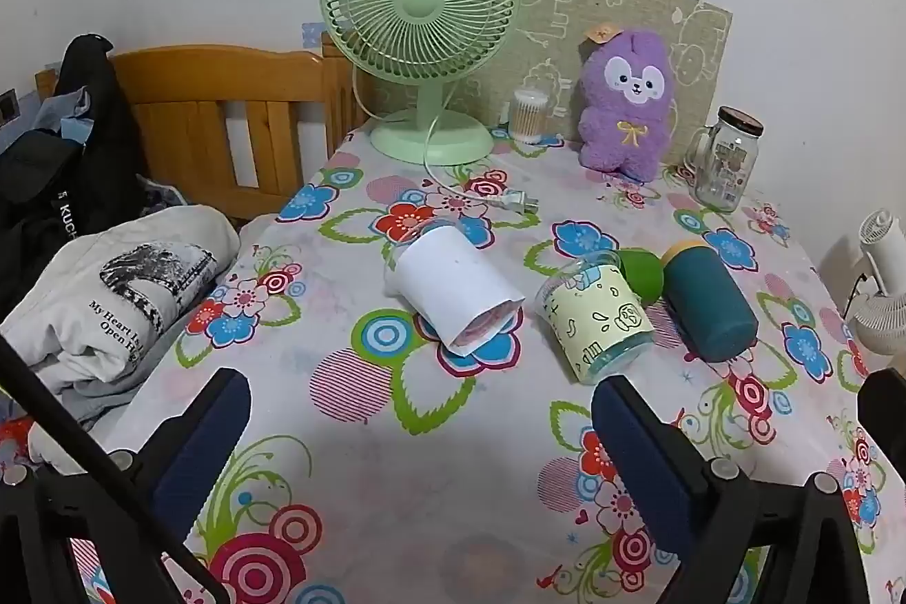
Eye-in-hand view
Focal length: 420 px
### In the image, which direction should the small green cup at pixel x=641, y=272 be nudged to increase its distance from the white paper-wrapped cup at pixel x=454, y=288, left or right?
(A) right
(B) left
A

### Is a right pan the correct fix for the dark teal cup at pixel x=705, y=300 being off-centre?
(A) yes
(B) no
A

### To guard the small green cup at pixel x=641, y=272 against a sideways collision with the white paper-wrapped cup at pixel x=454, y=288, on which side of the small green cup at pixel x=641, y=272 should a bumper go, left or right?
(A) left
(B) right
A

